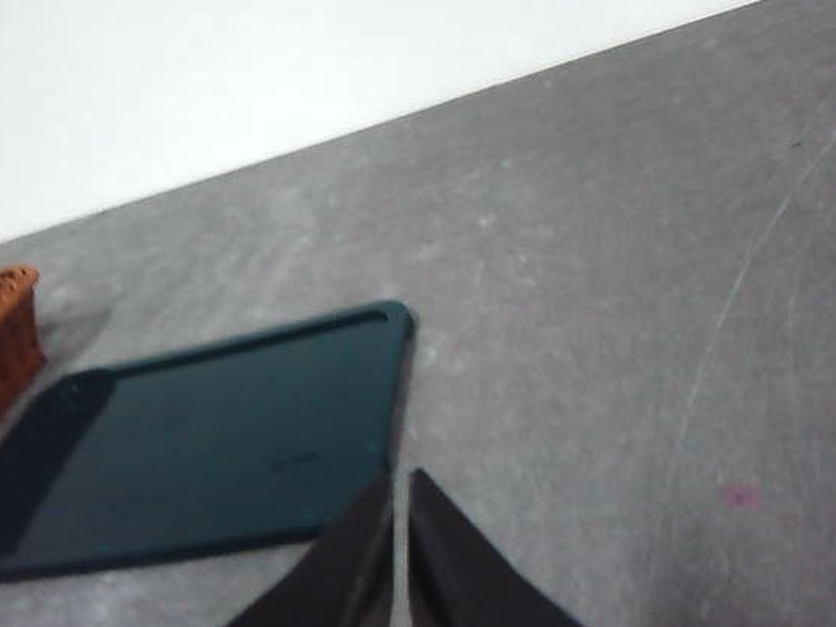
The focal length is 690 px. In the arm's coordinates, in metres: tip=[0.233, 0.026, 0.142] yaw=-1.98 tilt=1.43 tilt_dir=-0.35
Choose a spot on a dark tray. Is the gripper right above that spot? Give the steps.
Dark tray: at (202, 447)
Spot straight below the gripper: below the picture
Error right in the picture ≈ -0.154 m
Error up in the picture ≈ 0.194 m
Picture right, in the arm's axes = (cos(yaw), sin(yaw)) = (cos(-1.98), sin(-1.98)) = (-0.398, -0.917)
Picture up, in the arm's axes = (-sin(yaw), cos(yaw)) = (0.917, -0.398)
Move = error right * picture right + error up * picture up = -0.154 * (-0.398, -0.917) + 0.194 * (0.917, -0.398) = (0.239, 0.064) m
Goal = tip + move = (0.233, 0.026) + (0.239, 0.064) = (0.472, 0.090) m
Length of the move = sqrt(0.239^2 + 0.064^2) = 0.247 m
Lined up (within 0.02 m)? 0.247 >= 0.02, so no
